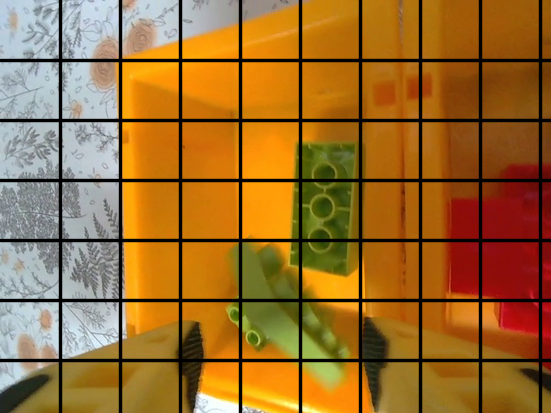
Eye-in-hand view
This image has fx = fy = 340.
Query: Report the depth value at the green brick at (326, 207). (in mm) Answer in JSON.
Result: {"result_mm": 165}
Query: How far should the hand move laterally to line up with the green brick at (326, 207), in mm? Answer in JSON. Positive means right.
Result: {"right_mm": 23}
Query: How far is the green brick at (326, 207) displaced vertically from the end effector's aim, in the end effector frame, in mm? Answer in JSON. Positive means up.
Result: {"up_mm": 1}
